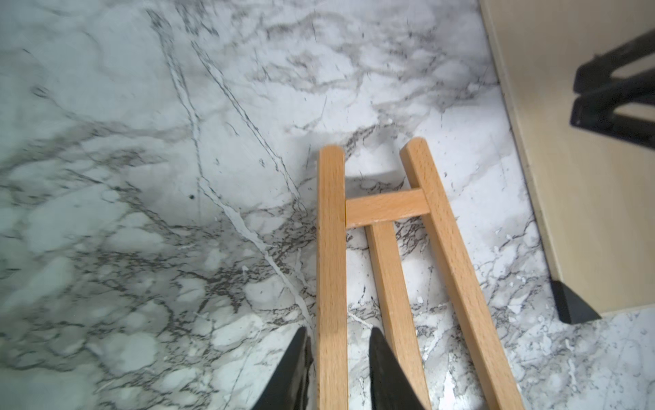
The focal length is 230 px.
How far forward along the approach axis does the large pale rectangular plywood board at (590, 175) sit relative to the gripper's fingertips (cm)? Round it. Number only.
16

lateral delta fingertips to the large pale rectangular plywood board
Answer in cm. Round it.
right 26

